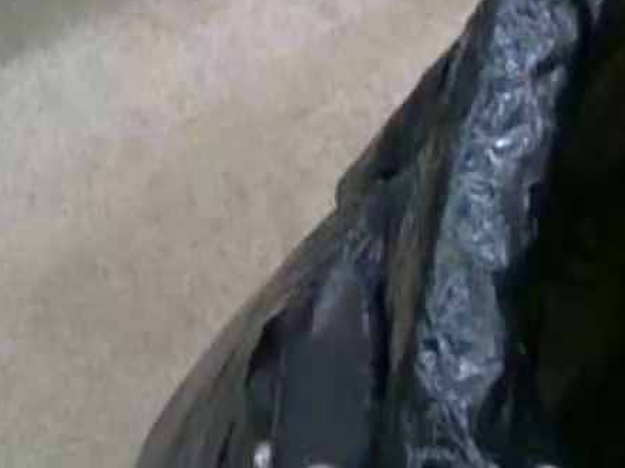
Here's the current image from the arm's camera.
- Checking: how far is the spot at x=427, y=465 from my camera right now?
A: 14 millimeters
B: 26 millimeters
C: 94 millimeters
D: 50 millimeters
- C
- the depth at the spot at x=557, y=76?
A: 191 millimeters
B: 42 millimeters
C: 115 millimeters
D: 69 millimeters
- C
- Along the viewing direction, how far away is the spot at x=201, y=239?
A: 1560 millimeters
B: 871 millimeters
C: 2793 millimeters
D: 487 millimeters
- D
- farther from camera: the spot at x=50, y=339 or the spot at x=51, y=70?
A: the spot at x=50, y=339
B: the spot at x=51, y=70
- B
